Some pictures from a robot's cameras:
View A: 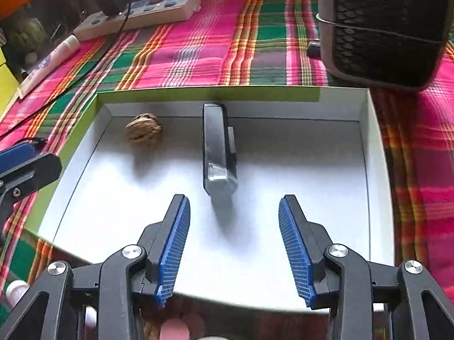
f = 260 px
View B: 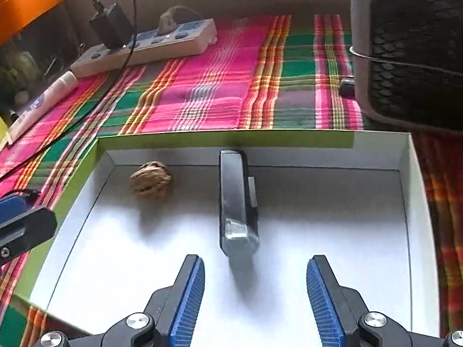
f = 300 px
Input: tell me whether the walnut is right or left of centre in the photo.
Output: left
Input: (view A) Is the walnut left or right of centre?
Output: left
